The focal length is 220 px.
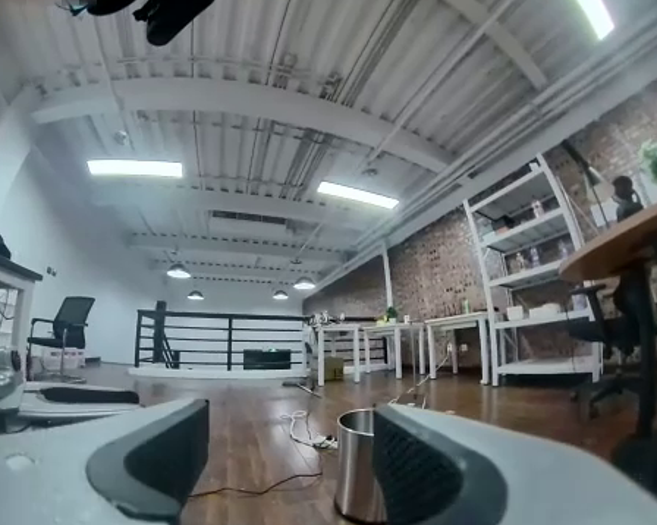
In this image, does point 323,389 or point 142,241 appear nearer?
point 323,389

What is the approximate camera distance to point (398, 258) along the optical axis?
14.087 ft

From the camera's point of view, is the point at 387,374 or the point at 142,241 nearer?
the point at 387,374

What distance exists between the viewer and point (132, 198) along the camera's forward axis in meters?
2.675

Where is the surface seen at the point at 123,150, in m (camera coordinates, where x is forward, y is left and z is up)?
(2.103, 2.630, 1.636)

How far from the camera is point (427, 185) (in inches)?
121.66

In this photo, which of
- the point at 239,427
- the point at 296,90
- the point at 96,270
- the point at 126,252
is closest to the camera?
the point at 239,427

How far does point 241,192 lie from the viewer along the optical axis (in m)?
3.469

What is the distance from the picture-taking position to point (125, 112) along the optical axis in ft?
5.488

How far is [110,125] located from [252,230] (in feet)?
8.933

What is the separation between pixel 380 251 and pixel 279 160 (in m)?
2.813

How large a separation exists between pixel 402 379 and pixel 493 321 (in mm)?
1342

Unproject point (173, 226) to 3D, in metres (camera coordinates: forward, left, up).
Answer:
(3.988, 3.208, 0.853)

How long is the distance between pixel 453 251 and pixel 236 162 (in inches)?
132.56

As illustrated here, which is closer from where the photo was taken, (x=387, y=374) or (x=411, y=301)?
(x=387, y=374)

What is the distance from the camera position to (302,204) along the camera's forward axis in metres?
3.869

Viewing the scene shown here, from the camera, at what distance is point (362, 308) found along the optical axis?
513.2cm

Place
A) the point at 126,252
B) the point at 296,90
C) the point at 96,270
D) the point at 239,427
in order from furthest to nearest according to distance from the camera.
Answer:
the point at 126,252 → the point at 96,270 → the point at 296,90 → the point at 239,427

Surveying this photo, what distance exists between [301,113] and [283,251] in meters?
3.594

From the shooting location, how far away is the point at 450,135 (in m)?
2.722

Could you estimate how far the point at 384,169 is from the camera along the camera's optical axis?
3.308 meters

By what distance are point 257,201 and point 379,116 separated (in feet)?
7.175

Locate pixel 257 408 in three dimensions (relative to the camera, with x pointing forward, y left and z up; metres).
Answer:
(1.424, 0.526, -1.128)
